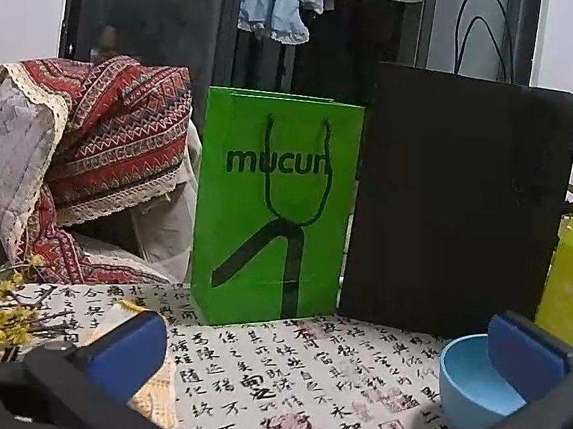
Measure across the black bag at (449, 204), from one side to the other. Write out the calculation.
True size ≈ 26.1 cm
Opposite edges: (357, 189), (559, 223)
Apparent size = √((559 - 357)² + (223 - 189)²) = 205 px
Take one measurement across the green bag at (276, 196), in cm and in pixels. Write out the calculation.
True size ≈ 28.3 cm
Opposite edges: (265, 320), (286, 94)
Apparent size = √((286 - 265)² + (320 - 94)²) = 227 px
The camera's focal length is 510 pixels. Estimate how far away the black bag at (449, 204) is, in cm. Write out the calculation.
Depth = focal length · true size / apparent size = 510 · 26.1 / 205 = 64.9 cm
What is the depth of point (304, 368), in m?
0.54
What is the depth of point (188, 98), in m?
1.17
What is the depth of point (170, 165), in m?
1.11
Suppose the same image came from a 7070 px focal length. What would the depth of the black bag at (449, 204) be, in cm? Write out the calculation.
Depth = focal length · true size / apparent size = 7070 · 26.1 / 205 = 900.1 cm
